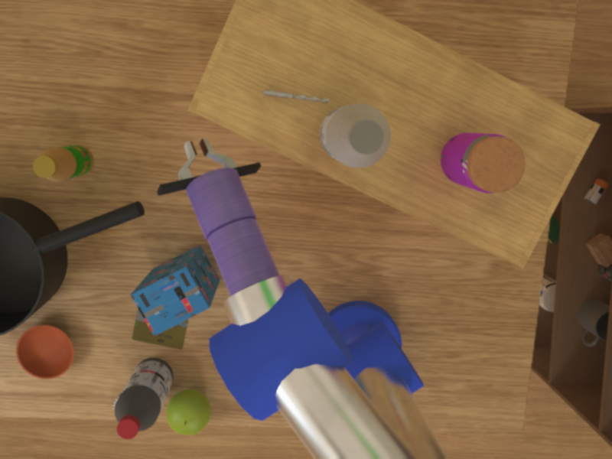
Which lies at a shorter distance from the camera: the jar at (483, 161) or the spot at (100, 43)? Use a full sentence.
Answer:
In the depth comparison of the jar at (483, 161) and the spot at (100, 43), the closer one is the jar at (483, 161).
Let me know the depth of the spot at (135, 419). Measure in millimetres. No need to be exact. Use a full sentence.
Answer:
The spot at (135, 419) has a depth from the camera of 885 millimetres.
Depth of the spot at (39, 217) from the viewer, in millimetres? No need to be exact. Use a full sentence.
Answer:
From where the picture was taken, the spot at (39, 217) is about 977 millimetres away.
Q: distance between the bottle at (143, 397) and the jar at (483, 161), in millimetres? No need to be exact. Use a full sentence.
Answer:
The 3D distance between the bottle at (143, 397) and the jar at (483, 161) comes to 601 millimetres.
How far from the camera would you say the spot at (148, 432) is, in millimetres? No need to be exact. Use a full sentence.
Answer:
The spot at (148, 432) is at a depth of 2052 millimetres.
Determine the distance from the spot at (173, 116) to the spot at (100, 43). Measure in millimetres. No need to be exact. Use a full sentence.
Answer:
The straight-line distance between the spot at (173, 116) and the spot at (100, 43) is 155 millimetres.
Give me the depth of the bottle at (143, 397). Measure in millimetres. No need to be exact. Use a full sentence.
Answer:
In camera coordinates, the bottle at (143, 397) has a depth of 923 millimetres.
